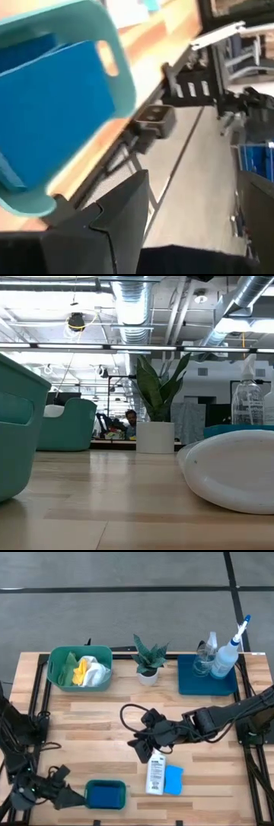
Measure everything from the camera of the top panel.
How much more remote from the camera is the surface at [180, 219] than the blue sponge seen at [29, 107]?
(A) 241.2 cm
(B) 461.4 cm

A

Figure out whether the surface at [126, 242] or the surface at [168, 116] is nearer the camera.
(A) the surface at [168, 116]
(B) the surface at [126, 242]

B

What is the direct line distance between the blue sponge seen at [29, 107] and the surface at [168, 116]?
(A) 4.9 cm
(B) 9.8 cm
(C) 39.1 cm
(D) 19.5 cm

D

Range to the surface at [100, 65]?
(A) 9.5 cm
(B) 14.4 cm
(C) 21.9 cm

C

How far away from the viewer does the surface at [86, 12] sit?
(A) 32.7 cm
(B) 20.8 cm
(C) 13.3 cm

B

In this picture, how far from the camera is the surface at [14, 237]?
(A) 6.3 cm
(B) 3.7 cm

B

